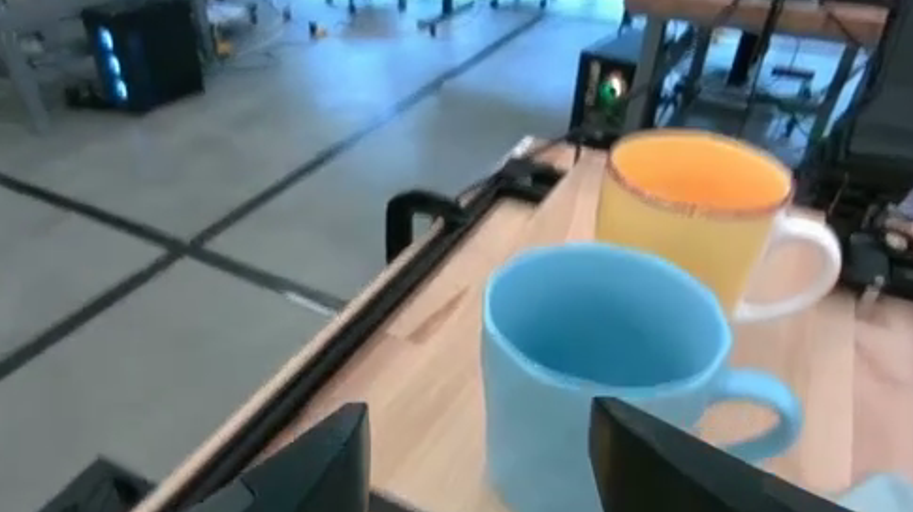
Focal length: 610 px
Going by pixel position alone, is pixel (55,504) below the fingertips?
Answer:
yes
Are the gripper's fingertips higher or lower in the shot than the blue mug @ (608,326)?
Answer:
lower
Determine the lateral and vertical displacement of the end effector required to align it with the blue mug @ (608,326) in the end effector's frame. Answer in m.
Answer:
0.068 right; 0.034 down
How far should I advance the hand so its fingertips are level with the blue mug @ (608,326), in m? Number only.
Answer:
0.144
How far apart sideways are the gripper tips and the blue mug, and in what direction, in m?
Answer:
0.068 right
